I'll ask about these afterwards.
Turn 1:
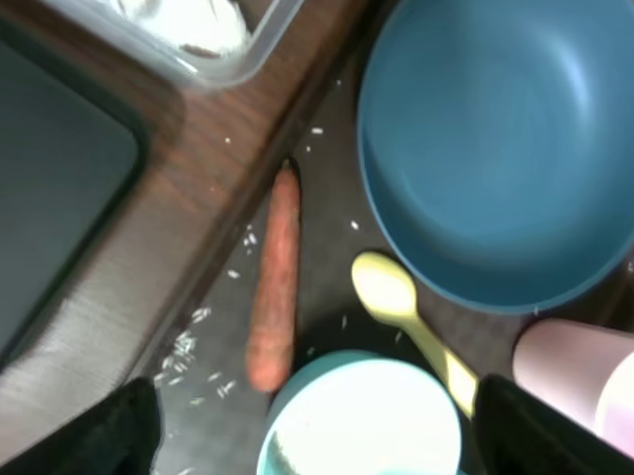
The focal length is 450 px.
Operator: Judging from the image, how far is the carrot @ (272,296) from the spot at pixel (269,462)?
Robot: 4.0 inches
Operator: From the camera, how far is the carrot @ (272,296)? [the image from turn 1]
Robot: 9.9 inches
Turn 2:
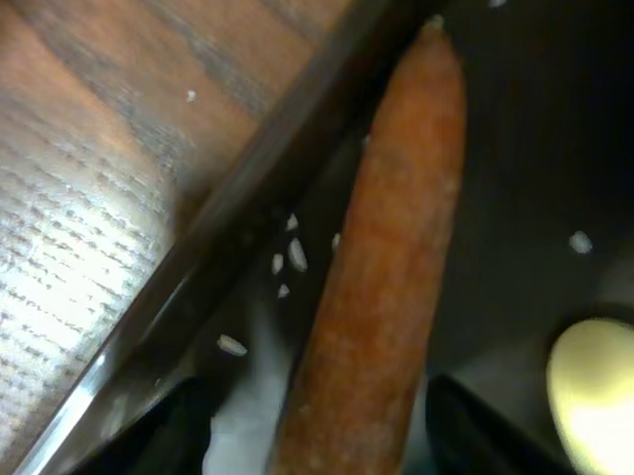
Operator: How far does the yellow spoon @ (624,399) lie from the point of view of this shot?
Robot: 4.1 inches
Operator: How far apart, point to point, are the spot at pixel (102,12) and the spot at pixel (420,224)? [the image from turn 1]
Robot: 8.3 inches
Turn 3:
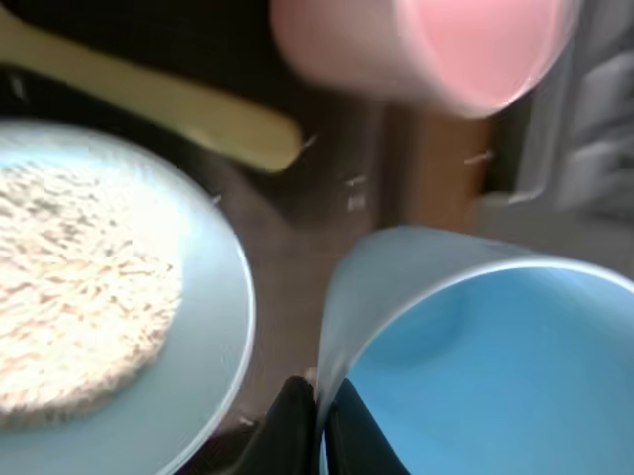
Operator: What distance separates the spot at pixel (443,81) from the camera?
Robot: 4.8 inches
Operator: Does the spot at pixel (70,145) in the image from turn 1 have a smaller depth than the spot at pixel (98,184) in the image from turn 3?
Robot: no
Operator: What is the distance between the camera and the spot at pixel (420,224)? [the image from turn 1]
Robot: 11.3 inches
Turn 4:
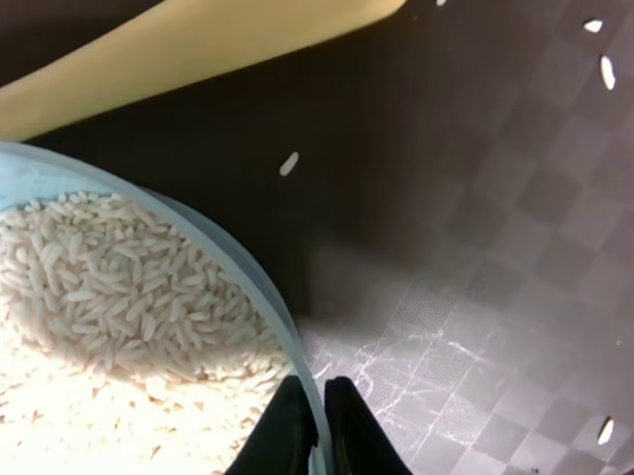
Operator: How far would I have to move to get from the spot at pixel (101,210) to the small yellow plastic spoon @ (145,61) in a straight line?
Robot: 1.4 inches
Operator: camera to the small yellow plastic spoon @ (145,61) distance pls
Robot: 3.9 inches
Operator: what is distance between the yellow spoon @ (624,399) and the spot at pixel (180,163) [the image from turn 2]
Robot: 4.4 inches
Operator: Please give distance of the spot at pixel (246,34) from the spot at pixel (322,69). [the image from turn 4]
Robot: 0.7 inches
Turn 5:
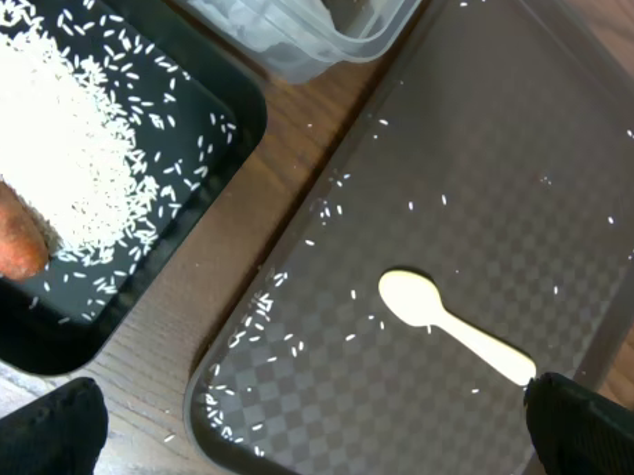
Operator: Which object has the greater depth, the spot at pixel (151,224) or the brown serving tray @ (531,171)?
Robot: the brown serving tray @ (531,171)
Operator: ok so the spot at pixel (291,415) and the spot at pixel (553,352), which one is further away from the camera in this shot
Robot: the spot at pixel (553,352)
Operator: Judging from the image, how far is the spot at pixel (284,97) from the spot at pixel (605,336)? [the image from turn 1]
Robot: 9.5 inches
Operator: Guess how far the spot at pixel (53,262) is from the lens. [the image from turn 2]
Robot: 3.4 inches
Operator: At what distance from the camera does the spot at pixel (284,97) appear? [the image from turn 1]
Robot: 10.3 inches
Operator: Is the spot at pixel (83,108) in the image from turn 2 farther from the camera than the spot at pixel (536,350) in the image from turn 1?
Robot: no
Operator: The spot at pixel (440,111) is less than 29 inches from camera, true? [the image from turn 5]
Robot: yes
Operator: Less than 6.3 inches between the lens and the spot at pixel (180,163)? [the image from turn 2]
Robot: yes
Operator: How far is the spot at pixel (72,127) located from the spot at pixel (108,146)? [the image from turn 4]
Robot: 0.4 inches
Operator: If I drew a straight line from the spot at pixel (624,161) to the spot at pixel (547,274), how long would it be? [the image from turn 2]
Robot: 1.1 inches
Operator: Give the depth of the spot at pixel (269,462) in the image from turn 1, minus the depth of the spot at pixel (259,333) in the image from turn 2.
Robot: 6.7 inches
